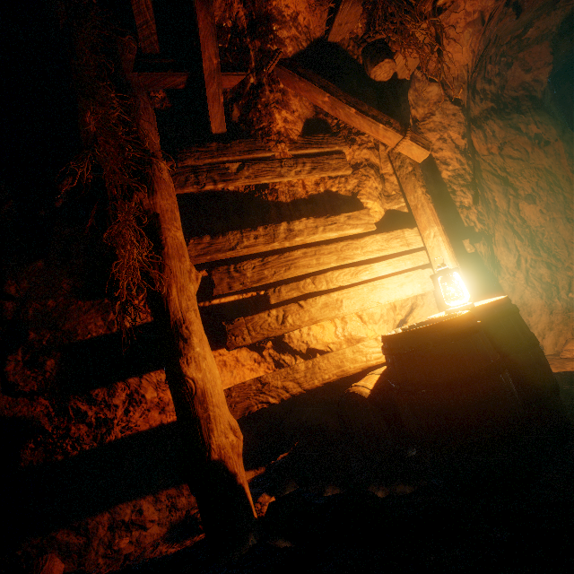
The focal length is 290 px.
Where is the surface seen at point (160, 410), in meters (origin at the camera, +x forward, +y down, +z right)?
(2.55, 1.09, -1.13)

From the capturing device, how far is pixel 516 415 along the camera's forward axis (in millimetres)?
1620

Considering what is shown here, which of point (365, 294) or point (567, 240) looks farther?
point (567, 240)

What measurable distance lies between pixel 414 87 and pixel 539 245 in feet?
9.63

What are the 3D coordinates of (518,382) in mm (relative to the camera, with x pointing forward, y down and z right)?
(1933, 643, 1561)

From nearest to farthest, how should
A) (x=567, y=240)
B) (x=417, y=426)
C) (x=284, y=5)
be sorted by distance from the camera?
(x=417, y=426) → (x=284, y=5) → (x=567, y=240)

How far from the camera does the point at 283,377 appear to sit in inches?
96.0

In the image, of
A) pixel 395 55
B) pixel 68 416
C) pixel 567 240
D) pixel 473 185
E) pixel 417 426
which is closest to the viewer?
pixel 417 426

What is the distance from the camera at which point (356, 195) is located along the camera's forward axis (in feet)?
10.6

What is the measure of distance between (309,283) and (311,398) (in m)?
1.25

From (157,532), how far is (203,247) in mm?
2347

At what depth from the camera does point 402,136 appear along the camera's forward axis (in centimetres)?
295

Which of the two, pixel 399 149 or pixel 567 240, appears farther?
pixel 567 240

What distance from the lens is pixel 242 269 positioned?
2.61 metres

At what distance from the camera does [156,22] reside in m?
2.69

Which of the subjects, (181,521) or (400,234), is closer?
(181,521)

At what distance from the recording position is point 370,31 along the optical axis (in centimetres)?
297

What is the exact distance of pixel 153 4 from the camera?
2.54 metres

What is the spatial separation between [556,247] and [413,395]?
14.2 feet

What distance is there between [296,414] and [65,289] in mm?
2479

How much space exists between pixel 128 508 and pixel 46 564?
54cm

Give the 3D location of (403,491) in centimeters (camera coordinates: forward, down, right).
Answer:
(196, 140, 79)

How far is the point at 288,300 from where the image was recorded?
3018mm
